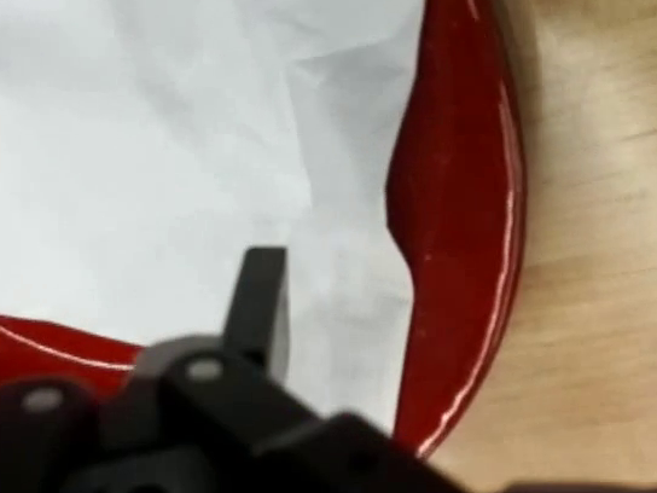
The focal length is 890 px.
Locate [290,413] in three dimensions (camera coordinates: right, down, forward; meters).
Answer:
(-0.004, 0.019, 0.103)

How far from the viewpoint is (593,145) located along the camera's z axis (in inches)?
7.84

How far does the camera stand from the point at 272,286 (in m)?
0.14

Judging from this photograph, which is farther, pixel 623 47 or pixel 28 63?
pixel 28 63

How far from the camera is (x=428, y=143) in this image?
0.19 m

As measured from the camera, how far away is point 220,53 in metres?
0.21

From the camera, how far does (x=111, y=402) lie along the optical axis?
0.12 m

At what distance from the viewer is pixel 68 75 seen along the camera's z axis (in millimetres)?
226

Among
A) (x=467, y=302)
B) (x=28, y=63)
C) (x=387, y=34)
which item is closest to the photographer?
(x=387, y=34)

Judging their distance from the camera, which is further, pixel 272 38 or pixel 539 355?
pixel 539 355

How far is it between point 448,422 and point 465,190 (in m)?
0.06

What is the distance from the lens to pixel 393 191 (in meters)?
0.20

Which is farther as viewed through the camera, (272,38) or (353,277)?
(353,277)

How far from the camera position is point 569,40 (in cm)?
18.9

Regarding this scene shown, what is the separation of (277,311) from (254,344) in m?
0.01

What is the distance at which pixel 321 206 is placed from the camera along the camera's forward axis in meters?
0.22

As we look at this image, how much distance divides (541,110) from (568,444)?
0.10 meters

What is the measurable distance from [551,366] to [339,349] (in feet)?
0.18

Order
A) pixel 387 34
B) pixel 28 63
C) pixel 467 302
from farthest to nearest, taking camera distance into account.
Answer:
pixel 28 63, pixel 467 302, pixel 387 34

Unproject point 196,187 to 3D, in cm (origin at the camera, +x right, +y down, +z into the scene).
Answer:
(-3.4, -1.5, 22.9)

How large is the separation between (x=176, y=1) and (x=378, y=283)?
0.08 meters

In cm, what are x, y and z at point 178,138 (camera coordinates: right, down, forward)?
(-3.8, -2.8, 22.4)

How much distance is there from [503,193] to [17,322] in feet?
0.55
